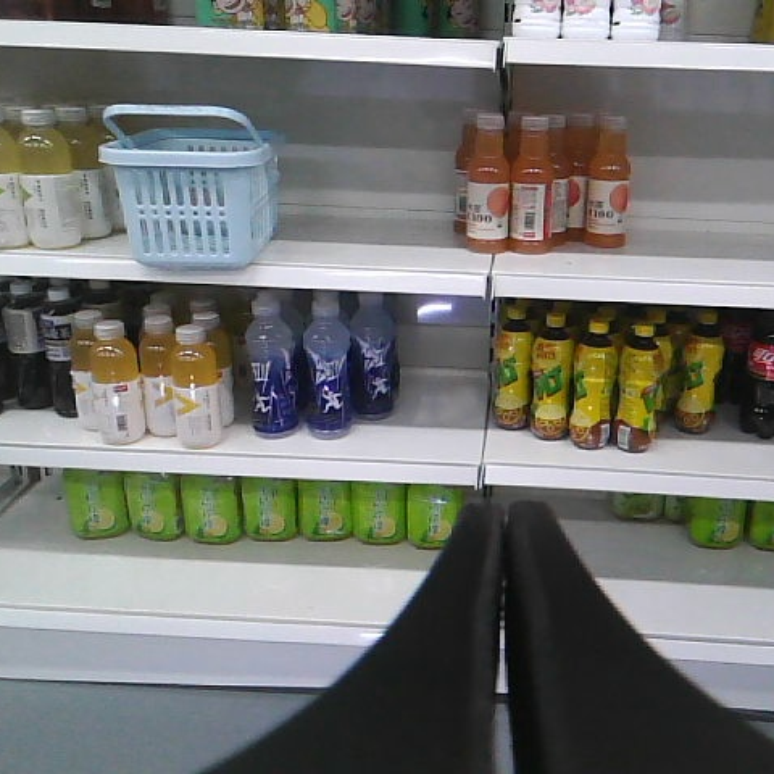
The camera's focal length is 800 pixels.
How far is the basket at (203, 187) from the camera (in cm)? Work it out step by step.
Physical size ≈ 20.7 cm
Endpoints: (118, 187), (276, 187)
Apparent size = 276 - 118 = 158 px
Distance = focal length * physical size / apparent size = 800 * 20.7 / 158 = 104.8 cm
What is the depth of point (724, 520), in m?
1.41
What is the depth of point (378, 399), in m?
1.32
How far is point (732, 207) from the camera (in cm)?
138.2
